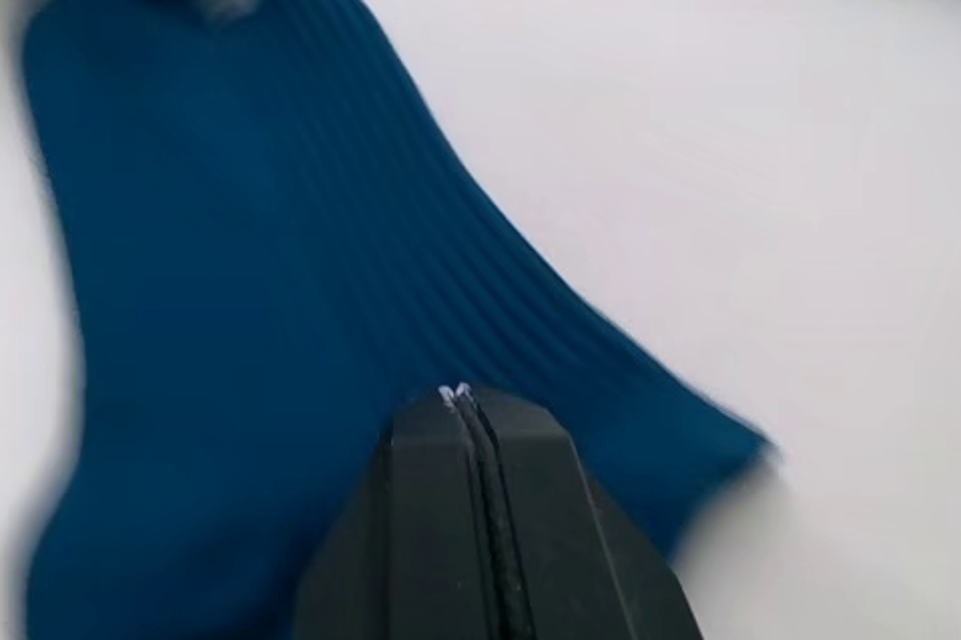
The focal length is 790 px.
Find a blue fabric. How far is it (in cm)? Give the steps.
Location: (293, 261)
Edges: (26, 582), (468, 176)
Apparent size = √((468 - 26)² + (582 - 176)²) = 600 px
Actual size ≈ 9.7 cm
Distance = focal length × actual size / apparent size = 790 × 9.7 / 600 = 12.8 cm
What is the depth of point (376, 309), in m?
0.13
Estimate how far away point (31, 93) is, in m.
0.17
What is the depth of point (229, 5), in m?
0.18
